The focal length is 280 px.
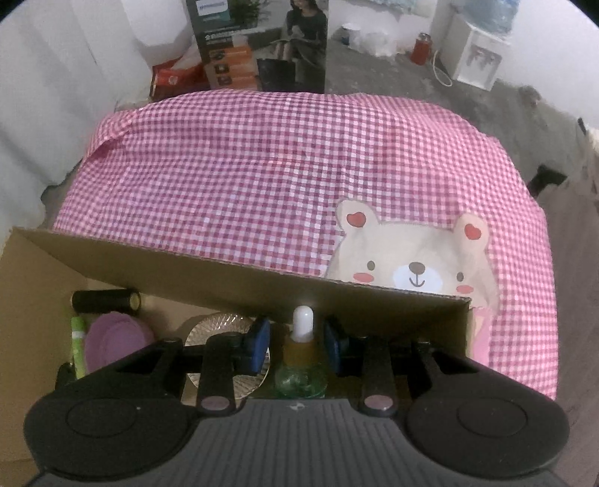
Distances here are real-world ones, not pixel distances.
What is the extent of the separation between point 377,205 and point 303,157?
3.43 inches

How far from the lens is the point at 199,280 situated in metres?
0.14

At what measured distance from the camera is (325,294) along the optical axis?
122 millimetres

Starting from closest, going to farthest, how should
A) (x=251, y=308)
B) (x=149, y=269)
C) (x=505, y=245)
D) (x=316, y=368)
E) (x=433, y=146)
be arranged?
(x=316, y=368), (x=149, y=269), (x=251, y=308), (x=505, y=245), (x=433, y=146)

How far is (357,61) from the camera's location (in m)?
1.10

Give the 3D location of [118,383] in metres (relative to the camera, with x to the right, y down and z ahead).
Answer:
(-0.047, 0.033, 0.056)

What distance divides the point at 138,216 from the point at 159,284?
118 mm

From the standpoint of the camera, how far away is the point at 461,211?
9.24 inches

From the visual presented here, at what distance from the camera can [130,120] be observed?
0.27 meters

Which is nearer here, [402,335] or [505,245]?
[402,335]

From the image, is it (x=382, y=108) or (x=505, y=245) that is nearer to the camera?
(x=505, y=245)

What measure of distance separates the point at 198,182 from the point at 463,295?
0.27 meters

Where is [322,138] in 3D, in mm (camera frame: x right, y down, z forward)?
(25, -116, 265)

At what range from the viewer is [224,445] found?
1.74 inches

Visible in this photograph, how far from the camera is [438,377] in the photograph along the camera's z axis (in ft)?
0.21

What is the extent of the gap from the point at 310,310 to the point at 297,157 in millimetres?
184

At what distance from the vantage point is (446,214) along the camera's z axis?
23.8cm

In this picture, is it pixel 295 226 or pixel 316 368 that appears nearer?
pixel 316 368

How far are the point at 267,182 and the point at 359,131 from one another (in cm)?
10.9

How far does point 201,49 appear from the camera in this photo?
0.71 metres

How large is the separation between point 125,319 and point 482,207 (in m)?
0.34

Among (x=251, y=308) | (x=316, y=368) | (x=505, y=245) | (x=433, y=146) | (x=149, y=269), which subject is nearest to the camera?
(x=316, y=368)

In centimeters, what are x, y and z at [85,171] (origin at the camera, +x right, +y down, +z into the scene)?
(-27.3, -10.7, 27.2)
